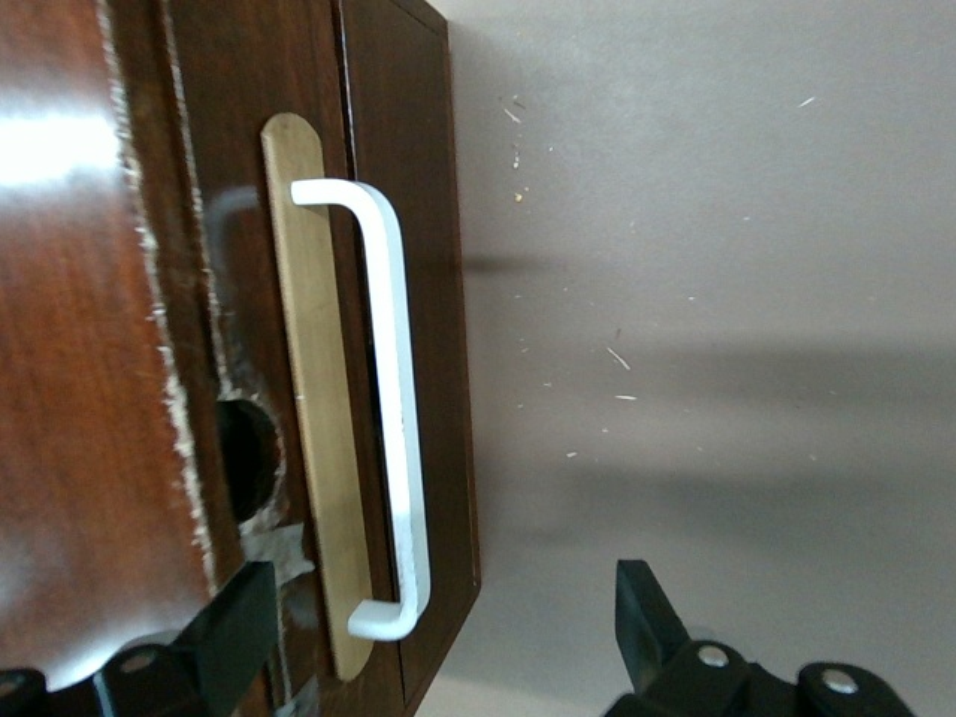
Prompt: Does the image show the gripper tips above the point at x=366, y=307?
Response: Nope.

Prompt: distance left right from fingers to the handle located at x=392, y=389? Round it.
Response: I'd say 0.02 m to the left.

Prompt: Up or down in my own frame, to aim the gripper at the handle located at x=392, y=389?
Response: It's up in the gripper's frame.

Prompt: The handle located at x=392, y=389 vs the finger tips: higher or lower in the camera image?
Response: In the camera image, the handle located at x=392, y=389 appears higher than the finger tips.

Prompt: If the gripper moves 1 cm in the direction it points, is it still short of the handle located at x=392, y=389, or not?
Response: yep

